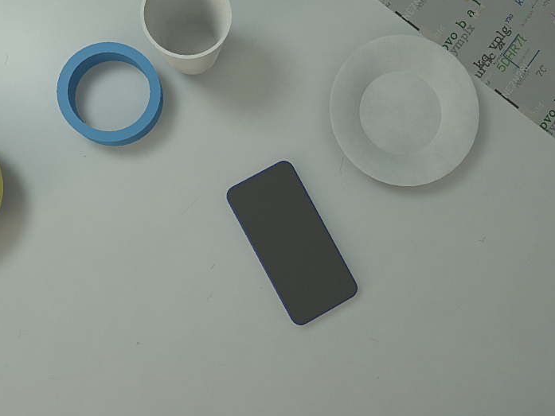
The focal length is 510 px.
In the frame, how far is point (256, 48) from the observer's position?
0.514 metres

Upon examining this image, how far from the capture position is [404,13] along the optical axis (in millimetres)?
1340

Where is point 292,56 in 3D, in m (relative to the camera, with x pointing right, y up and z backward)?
(0.016, 0.155, -0.518)

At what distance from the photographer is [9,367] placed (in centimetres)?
47.2

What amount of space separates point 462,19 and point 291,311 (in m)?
1.157

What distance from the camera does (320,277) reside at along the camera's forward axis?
0.501m

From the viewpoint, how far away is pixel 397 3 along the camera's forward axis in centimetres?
133.9

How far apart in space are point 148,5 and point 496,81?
1171 mm

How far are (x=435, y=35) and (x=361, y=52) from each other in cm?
95.2

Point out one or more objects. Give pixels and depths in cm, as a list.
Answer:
- cup (186, 19): 49.6 cm
- phone (291, 242): 50.0 cm
- plate (404, 110): 52.4 cm

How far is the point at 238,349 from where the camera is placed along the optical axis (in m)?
0.497

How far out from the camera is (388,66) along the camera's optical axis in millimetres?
522

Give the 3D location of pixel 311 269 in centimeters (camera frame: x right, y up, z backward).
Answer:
(3.4, -6.0, -50.1)

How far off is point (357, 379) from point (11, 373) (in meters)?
0.331

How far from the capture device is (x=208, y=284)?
49.7cm
